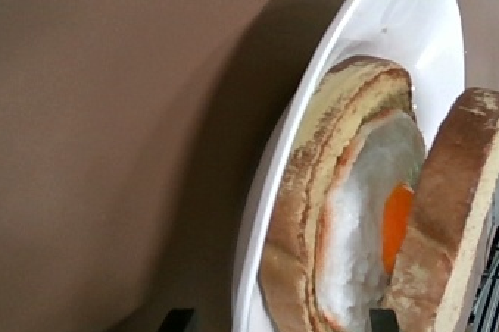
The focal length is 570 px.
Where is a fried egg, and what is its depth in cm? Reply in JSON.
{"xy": [367, 206], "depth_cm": 20.7}
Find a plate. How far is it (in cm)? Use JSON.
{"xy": [399, 15], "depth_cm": 22.6}
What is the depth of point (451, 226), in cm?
18.1
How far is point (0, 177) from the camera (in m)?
0.108
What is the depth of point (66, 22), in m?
0.116
